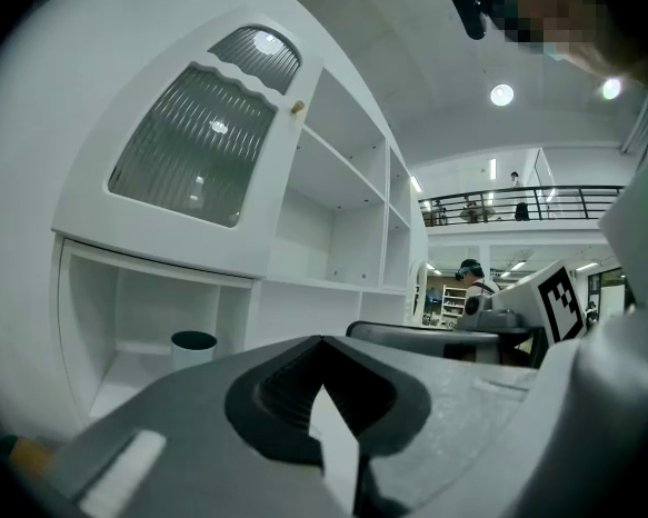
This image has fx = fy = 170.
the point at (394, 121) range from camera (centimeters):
300.6
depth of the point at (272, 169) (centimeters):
24.1
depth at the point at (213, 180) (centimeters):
18.7
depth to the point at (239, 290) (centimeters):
27.5
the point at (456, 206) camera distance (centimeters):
353.5
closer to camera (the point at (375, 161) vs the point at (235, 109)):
point at (235, 109)
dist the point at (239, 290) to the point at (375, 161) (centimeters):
66.2
